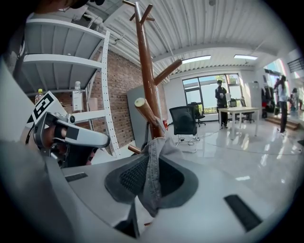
Q1. What distance is the low peg at (145,111) from the camera at, in meters? Round it. Tell me briefly.
A1. Roughly 0.1 m from the viewpoint.

Q2. What distance is the point at (133,95) from the camera at, in meters? Round it. Tell me briefly.
A2. Roughly 1.4 m from the viewpoint.

Q3. What distance is the point at (112,116) from the camera at, in meters? Round it. Tell me briefly.
A3. Roughly 1.2 m from the viewpoint.

Q4. What distance is the point at (184,89) from the camera at, in meters? Round it. Tell me briefly.
A4. Roughly 3.8 m from the viewpoint.

Q5. What distance is the point at (190,95) from the camera at, in meters? Round it. Tell me briefly.
A5. Roughly 3.7 m from the viewpoint.

Q6. What distance is the point at (212,91) from the camera at, in meters? Round it. Tell me briefly.
A6. Roughly 3.0 m from the viewpoint.

Q7. Need to know how much deeper the point at (126,93) is than the point at (152,129). In meters, please. Round it. Tell me briefly.
A7. Around 1.3 m, I think.

Q8. In three-dimensional space, how far apart are the point at (190,95) and the low peg at (145,111), in meters? Round it. Tell me briefly.
A8. approx 4.4 m

